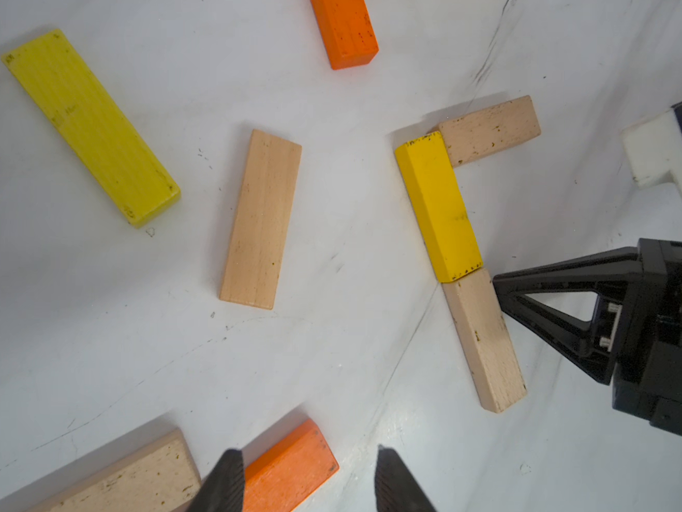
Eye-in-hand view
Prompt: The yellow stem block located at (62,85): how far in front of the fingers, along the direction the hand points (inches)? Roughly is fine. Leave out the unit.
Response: 5

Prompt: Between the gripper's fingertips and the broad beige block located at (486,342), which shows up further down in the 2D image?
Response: The gripper's fingertips

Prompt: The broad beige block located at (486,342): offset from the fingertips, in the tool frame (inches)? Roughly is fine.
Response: 5 to the right, 2 down, 5 forward

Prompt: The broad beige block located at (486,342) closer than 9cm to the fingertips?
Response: No

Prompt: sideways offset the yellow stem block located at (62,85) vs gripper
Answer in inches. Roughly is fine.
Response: 5 to the left

